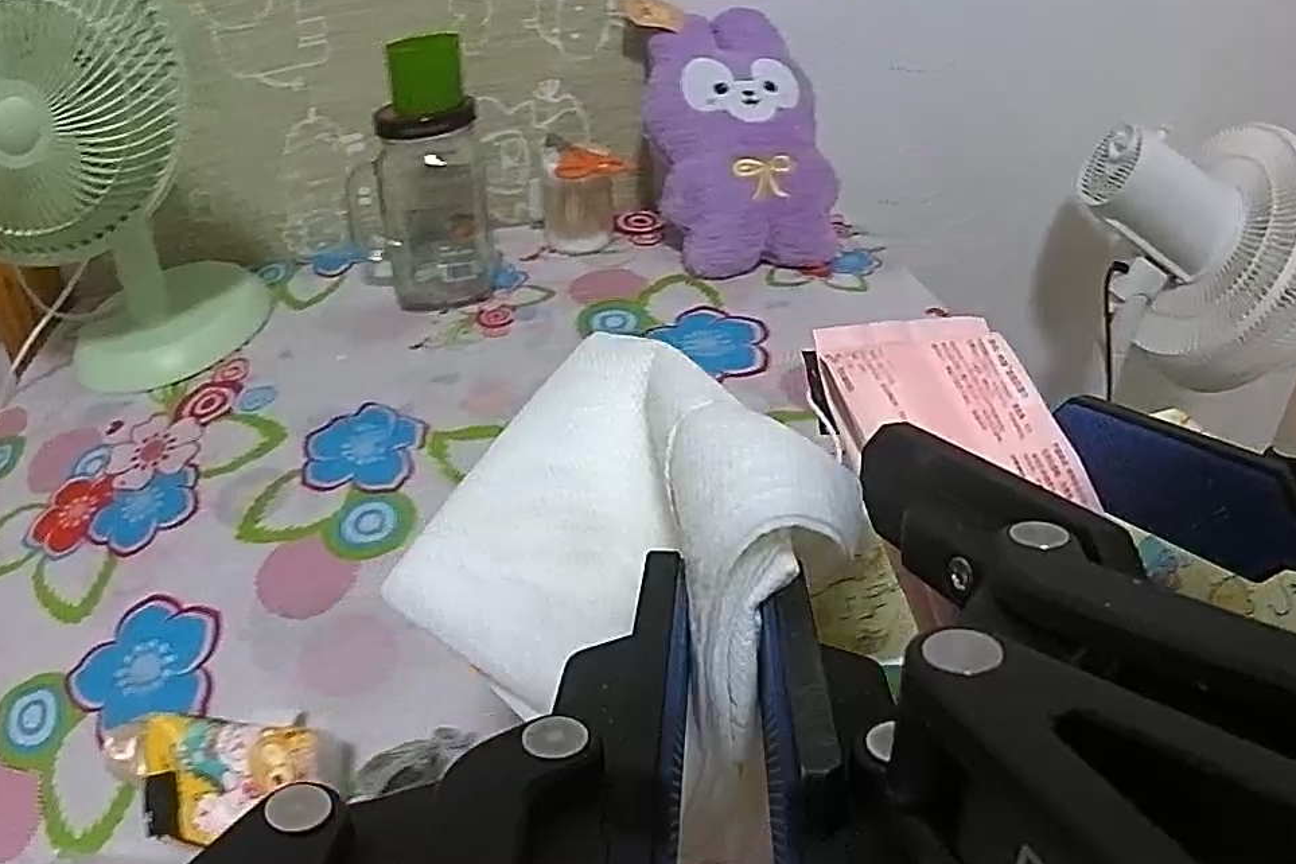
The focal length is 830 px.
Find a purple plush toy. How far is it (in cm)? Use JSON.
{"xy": [731, 113], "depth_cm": 59.4}
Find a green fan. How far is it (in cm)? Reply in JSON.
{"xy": [35, 70], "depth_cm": 32.0}
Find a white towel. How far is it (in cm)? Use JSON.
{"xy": [626, 454], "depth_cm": 13.4}
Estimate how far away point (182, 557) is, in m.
0.35
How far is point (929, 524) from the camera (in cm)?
10.6
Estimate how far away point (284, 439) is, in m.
0.44
